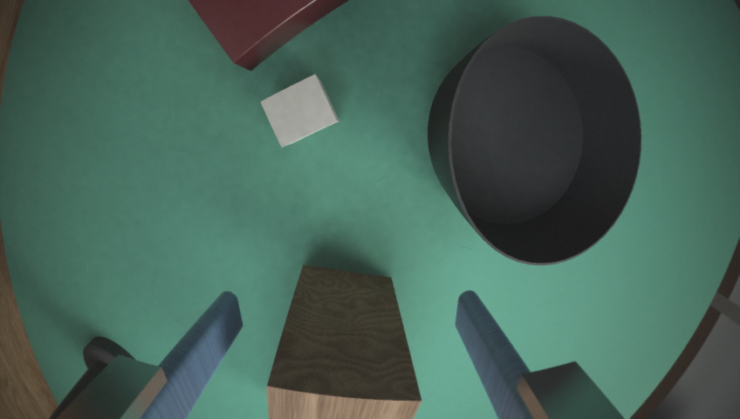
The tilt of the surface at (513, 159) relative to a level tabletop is 0°.
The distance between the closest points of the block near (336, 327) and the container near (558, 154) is 6 centimeters.
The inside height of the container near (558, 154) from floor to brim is 5 centimeters.
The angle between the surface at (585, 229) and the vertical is 4°.
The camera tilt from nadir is 17°.
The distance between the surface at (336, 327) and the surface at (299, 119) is 11 centimeters.
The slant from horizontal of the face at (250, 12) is 0°.
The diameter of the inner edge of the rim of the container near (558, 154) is 13 centimeters.
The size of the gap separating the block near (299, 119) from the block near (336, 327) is 8 centimeters.
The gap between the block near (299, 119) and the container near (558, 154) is 5 centimeters.
